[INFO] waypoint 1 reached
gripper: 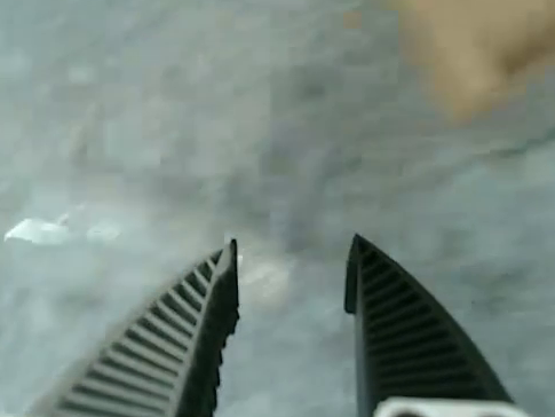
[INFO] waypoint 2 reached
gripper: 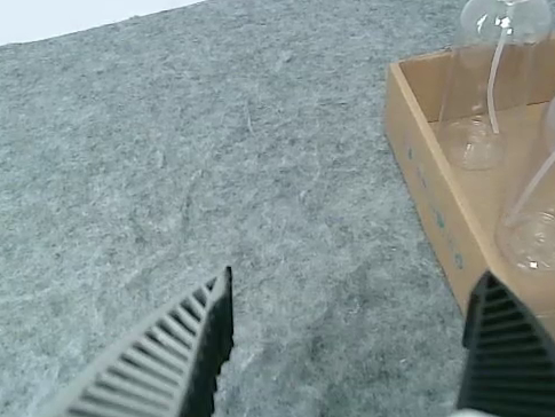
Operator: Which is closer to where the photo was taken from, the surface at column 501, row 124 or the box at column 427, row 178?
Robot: The box at column 427, row 178.
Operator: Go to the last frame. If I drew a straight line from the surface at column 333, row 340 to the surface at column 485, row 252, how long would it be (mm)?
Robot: 81 mm.
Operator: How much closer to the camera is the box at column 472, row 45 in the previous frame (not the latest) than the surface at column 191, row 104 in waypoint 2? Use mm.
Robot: 154 mm.
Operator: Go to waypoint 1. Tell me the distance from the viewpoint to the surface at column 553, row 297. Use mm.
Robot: 201 mm.
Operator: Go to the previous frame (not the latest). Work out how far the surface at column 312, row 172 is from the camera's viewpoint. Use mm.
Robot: 230 mm.
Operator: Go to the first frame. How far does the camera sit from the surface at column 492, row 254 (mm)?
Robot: 207 mm.
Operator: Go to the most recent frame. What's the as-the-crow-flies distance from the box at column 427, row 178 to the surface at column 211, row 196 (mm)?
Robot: 128 mm.
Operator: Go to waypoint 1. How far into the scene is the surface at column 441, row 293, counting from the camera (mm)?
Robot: 210 mm.
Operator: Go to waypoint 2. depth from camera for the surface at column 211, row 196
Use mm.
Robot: 310 mm.
